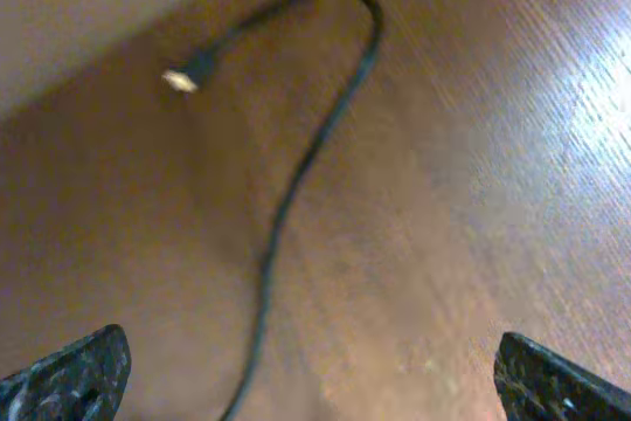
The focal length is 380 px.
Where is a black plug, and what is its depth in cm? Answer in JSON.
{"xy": [185, 77], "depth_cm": 23.7}
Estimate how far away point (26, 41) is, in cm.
23.9
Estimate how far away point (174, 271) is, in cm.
22.3
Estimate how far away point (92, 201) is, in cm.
24.2
